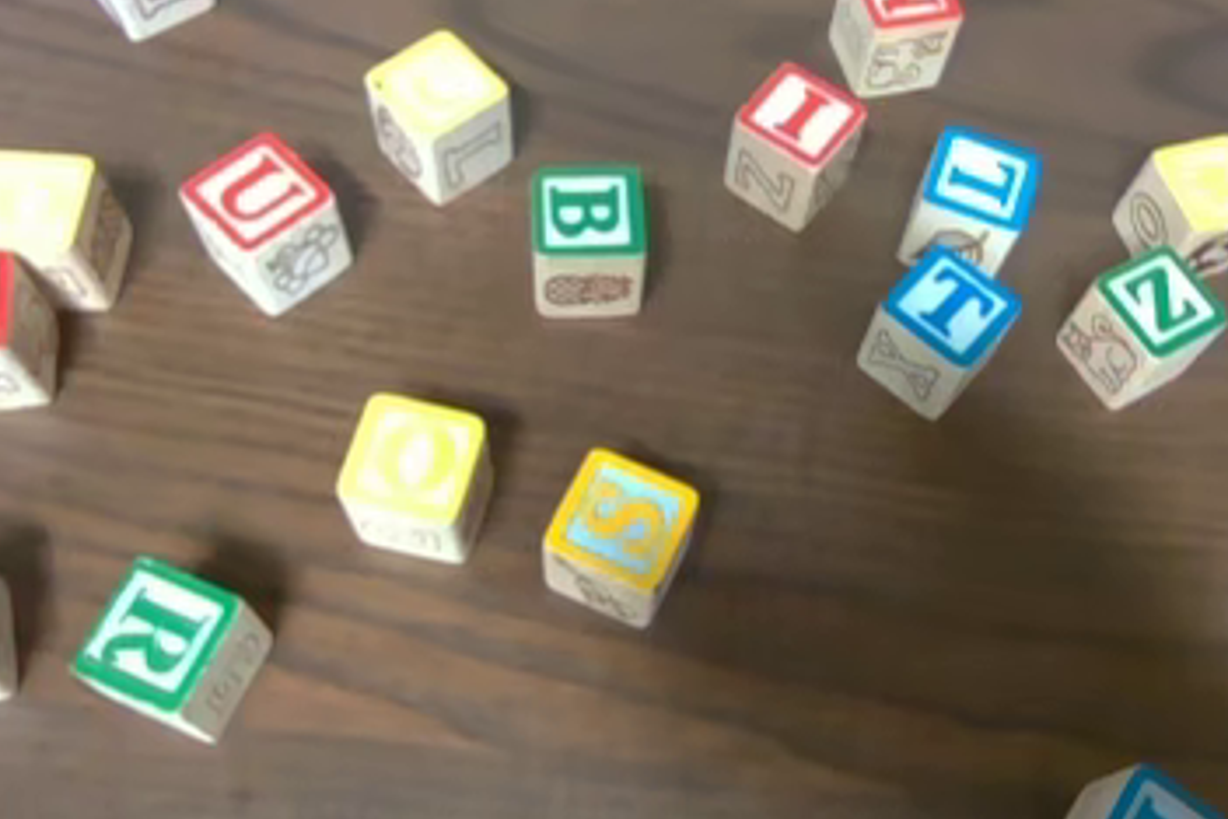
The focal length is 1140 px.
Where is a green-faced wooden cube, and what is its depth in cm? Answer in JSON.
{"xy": [173, 656], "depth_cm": 25.3}
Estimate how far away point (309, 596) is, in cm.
29.2
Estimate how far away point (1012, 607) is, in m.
0.311
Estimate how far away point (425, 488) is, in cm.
27.5
